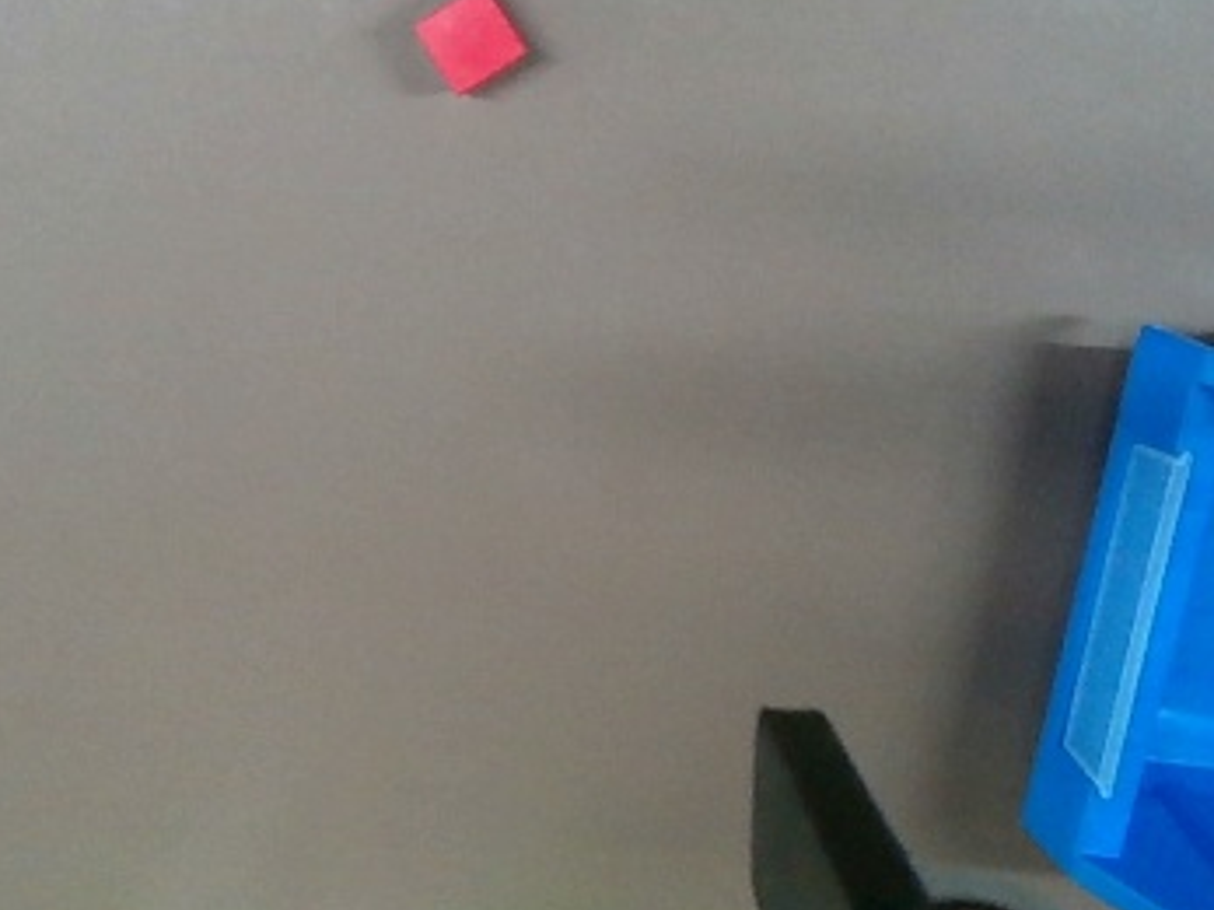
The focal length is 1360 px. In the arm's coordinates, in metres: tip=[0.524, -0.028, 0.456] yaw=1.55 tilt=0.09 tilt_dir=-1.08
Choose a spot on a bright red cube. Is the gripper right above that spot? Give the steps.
Bright red cube: at (477, 43)
Spot straight below the gripper: (497, 292)
Error right in the image: about -0.005 m
Error up in the image: about 0.109 m
Image right, in the arm's axes = (cos(yaw), sin(yaw)) = (cos(1.55), sin(1.55)) = (0.021, 1.000)
Image up, in the arm's axes = (-sin(yaw), cos(yaw)) = (-1.000, 0.021)
Move = error right * image right + error up * image up = -0.005 * (0.021, 1.000) + 0.109 * (-1.000, 0.021) = (-0.109, -0.003) m
Goal = tip + move = (0.524, -0.028) + (-0.109, -0.003) = (0.415, -0.031) m
Length of the move = sqrt((-0.109)^2 + (-0.003)^2) = 0.109 m
Lined up (within 0.02 m)? 0.109 >= 0.02, so no
